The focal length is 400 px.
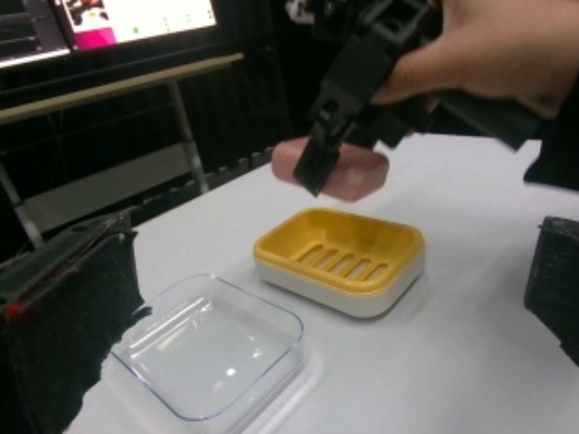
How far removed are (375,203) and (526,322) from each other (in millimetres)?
223

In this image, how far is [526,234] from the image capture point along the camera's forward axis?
0.352 m

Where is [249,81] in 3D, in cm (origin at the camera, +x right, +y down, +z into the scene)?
(-22.2, -74.5, 220.0)

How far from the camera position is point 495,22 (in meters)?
0.186

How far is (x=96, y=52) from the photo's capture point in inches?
63.63

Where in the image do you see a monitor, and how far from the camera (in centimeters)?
(61, 26), 150.9 centimeters

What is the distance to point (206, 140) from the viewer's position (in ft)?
7.212

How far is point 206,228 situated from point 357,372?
0.911 feet

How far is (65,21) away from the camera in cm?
150.7

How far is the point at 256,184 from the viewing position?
578 mm

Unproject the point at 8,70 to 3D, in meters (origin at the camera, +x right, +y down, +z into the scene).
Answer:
(-1.062, -0.552, 1.507)

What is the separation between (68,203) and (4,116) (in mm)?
657

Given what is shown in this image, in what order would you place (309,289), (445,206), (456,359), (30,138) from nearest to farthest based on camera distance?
1. (456,359)
2. (309,289)
3. (445,206)
4. (30,138)

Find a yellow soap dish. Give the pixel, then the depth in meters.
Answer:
(340, 258), 0.354 meters

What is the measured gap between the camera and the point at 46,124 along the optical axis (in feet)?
5.606

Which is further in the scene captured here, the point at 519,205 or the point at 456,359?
the point at 519,205

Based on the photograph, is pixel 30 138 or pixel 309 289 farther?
pixel 30 138

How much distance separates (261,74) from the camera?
2.213 meters

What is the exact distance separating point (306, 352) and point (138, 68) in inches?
53.29
